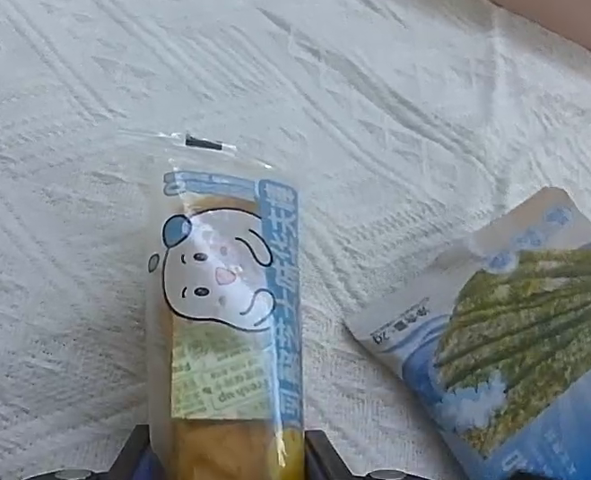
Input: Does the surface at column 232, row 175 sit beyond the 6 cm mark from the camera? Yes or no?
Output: yes
